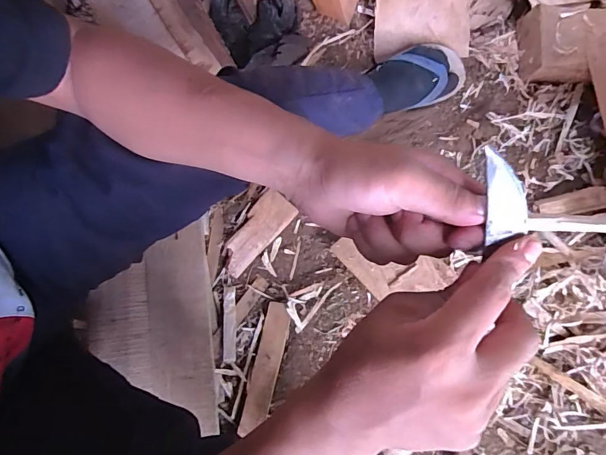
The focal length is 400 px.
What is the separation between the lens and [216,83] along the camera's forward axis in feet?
0.92

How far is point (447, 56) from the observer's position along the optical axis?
2.338 feet

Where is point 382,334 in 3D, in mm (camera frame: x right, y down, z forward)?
(43, 57, 217)

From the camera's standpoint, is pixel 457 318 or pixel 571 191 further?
pixel 571 191

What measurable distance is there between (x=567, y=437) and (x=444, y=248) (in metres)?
0.62

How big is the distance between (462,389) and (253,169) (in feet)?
0.60

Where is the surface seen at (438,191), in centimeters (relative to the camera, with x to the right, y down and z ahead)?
(7.2, -1.9, 21.6)

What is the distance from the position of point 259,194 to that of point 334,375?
0.52 m

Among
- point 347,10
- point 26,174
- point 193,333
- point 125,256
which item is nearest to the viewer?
point 26,174

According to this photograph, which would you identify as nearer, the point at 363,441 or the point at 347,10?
the point at 363,441

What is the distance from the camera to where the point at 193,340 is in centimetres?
57.7

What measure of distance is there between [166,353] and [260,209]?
0.920 feet

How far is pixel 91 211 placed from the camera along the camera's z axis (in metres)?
0.36

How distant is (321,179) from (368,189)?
0.100 ft

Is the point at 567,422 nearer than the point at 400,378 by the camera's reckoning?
No

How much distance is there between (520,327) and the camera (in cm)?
21.4

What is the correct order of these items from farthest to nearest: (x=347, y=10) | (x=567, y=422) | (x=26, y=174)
(x=347, y=10), (x=567, y=422), (x=26, y=174)

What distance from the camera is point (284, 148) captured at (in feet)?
0.82

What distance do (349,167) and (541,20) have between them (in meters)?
0.70

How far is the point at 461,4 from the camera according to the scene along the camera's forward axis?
70.2 centimetres

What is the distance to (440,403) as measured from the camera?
0.20 metres

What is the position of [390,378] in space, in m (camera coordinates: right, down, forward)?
(0.045, 0.077, 0.206)

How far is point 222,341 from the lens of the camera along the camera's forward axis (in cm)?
66.2
